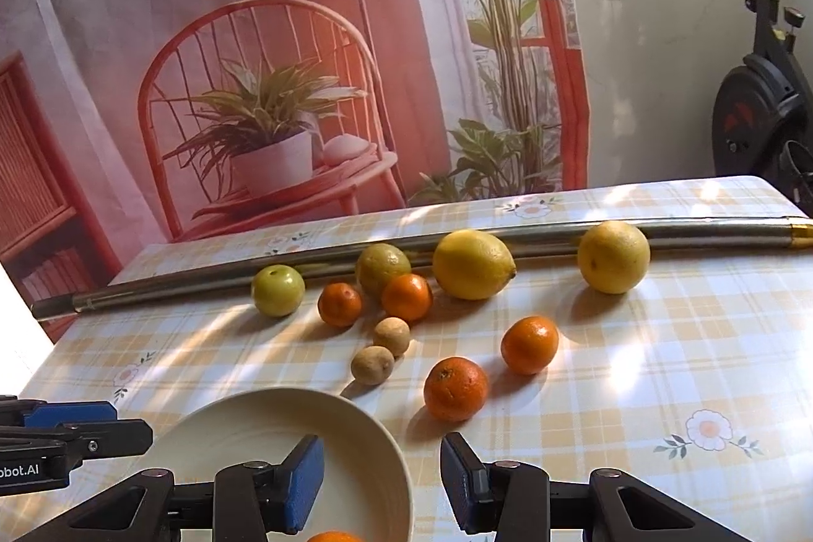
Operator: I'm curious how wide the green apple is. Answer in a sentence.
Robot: The real-world width of the green apple is close to 4.6 cm.
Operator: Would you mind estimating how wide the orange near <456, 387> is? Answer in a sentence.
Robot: The span of the orange near <456, 387> from edge to edge is 3.7 cm.
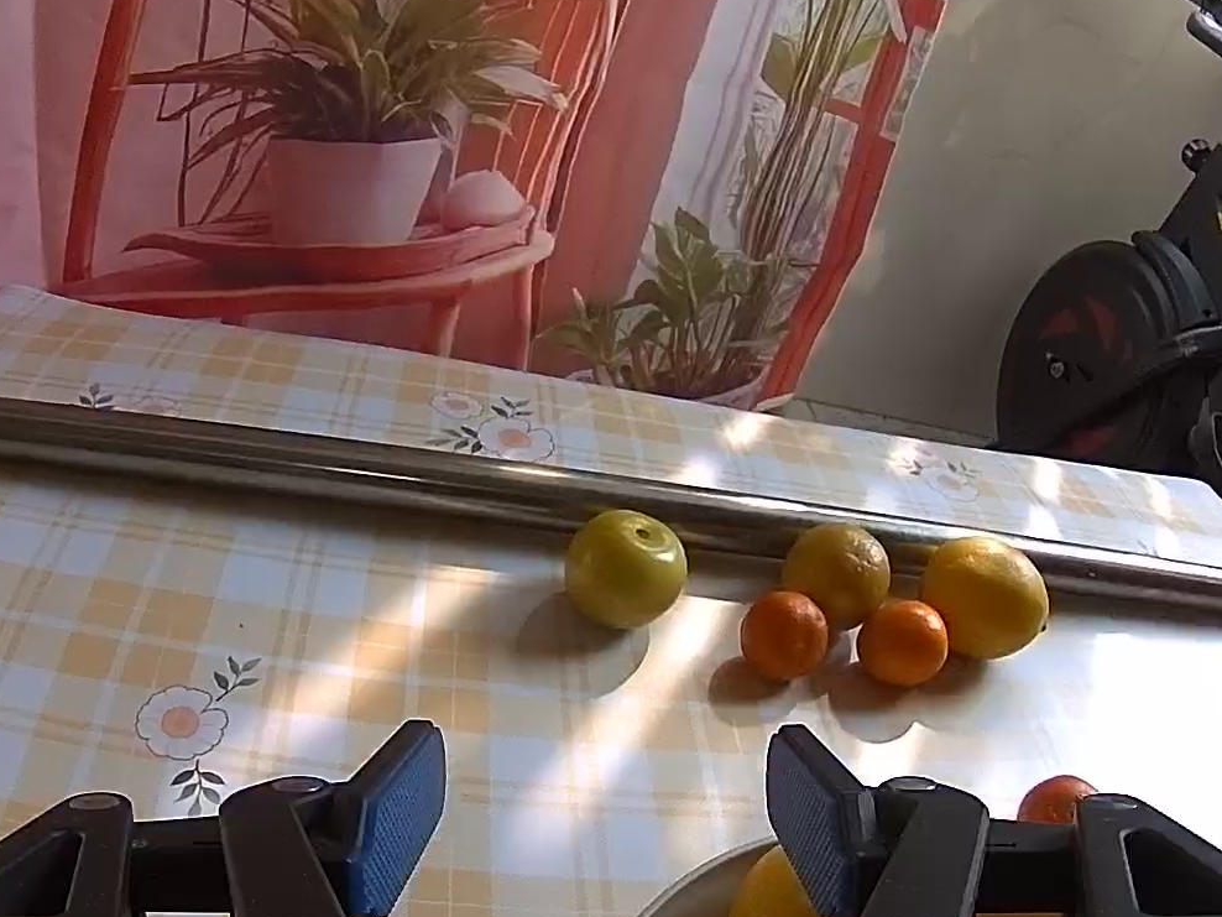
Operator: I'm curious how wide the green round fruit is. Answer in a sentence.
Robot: The real-world width of the green round fruit is close to 4.5 cm.
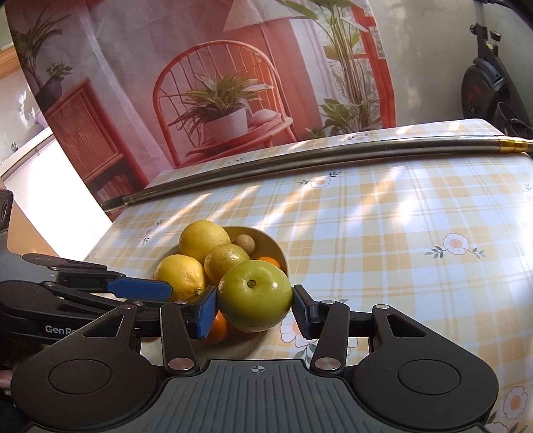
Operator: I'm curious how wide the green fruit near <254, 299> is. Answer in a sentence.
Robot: The real-world width of the green fruit near <254, 299> is close to 4.0 cm.
